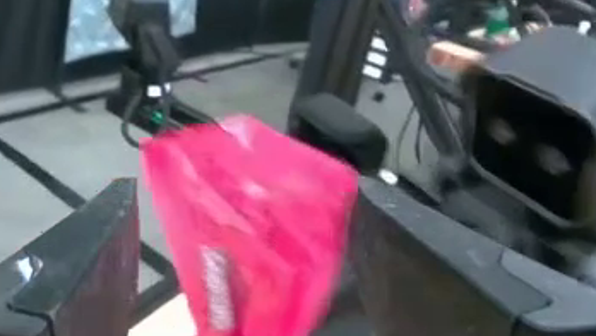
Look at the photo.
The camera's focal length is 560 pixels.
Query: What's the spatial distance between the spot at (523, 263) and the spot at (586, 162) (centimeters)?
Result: 10.3cm
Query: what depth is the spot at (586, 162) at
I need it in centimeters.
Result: 16.9cm
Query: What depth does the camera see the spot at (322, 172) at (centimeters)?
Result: 11.1cm
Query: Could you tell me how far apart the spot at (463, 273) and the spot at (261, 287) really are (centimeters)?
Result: 5.5cm
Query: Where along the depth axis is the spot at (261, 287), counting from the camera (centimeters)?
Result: 12.2cm
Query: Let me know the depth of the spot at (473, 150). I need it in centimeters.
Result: 20.5cm
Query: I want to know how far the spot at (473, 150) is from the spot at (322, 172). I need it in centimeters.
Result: 10.9cm
